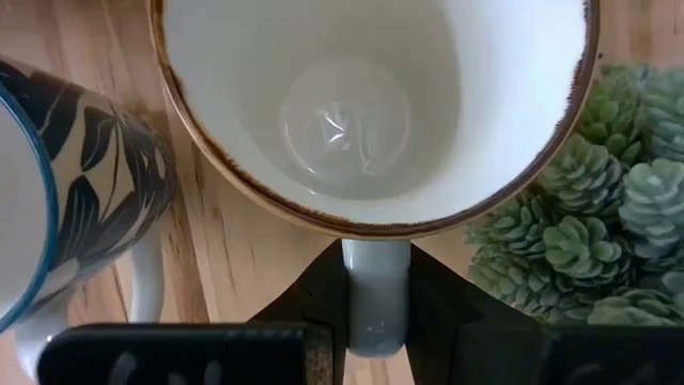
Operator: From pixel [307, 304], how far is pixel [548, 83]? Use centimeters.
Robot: 7.3 cm
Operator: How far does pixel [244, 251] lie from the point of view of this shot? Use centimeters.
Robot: 19.6 cm
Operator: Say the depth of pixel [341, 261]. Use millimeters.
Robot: 87 mm
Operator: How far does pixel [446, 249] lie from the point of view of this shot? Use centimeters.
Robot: 20.5 cm
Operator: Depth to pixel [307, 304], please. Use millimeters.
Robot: 66 mm
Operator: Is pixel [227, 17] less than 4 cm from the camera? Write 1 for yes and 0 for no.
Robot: 0
